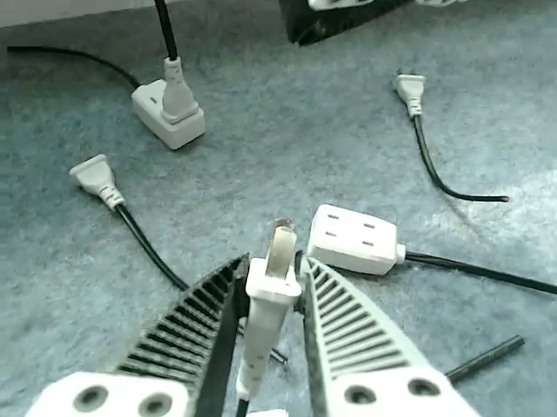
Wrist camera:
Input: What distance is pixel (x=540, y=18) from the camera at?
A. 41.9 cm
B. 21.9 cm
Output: A.
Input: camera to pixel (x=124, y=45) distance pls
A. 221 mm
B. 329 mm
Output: B.
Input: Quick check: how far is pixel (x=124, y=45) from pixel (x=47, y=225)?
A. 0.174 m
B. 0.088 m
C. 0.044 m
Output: A.
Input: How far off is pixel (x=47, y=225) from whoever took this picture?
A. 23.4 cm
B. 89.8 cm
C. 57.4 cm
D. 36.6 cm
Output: A.
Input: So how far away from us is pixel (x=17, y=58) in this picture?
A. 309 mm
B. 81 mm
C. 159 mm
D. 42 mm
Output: A.
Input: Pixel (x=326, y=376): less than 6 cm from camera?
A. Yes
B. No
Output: B.
